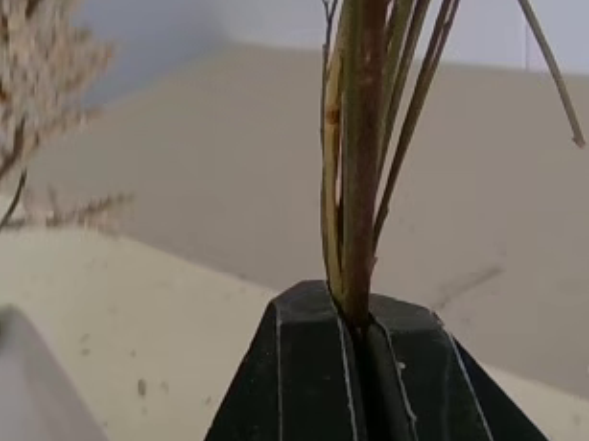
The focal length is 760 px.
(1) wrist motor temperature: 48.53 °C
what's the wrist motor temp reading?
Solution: The wrist motor temperature reads 48.53 °C.
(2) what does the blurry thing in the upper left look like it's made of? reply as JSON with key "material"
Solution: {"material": "dried plant matter"}
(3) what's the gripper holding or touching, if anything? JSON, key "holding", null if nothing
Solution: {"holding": "bunch of thin brown stems"}
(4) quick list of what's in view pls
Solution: black gripper fingers, brown stems, fluffy dried plant, pale surface, blurry whitish object
(5) How far from the camera would you say the surface at column 357, row 432 is (centimetres)?
Solution: I'd say 6.5 centimeters.
(6) Quick check: how far is the surface at column 357, row 432 from the stems @ column 365, row 68 (centimetres)?
Solution: It comes to 3.5 centimeters.
(7) How far is the stems @ column 365, row 68 from me, looking through this camera (centimetres)?
Solution: Somewhere near 7.5 centimeters.
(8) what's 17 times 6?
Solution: 17 times 6 is 102.
